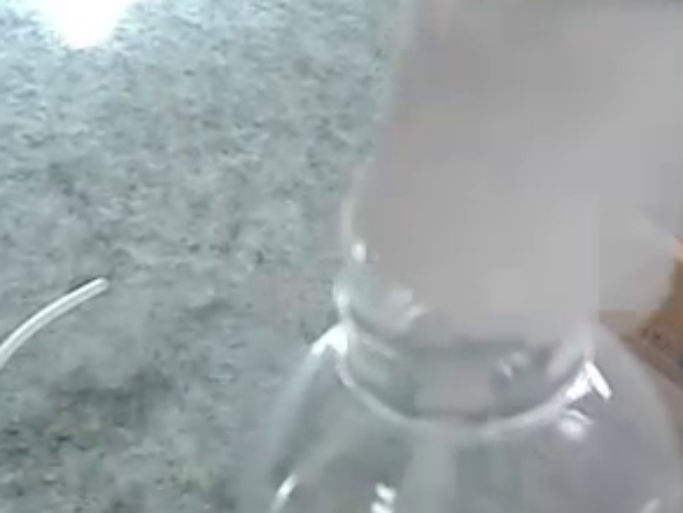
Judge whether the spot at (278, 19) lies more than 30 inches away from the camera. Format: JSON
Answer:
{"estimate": false}
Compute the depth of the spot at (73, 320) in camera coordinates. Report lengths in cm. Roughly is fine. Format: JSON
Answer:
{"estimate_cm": 26}
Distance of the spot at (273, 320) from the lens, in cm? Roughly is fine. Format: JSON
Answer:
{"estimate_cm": 26}
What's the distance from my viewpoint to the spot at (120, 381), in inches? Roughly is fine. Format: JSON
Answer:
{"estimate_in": 10}
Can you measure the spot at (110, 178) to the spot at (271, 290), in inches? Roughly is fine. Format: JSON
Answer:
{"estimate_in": 2}
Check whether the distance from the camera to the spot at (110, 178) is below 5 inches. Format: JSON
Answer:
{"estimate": false}
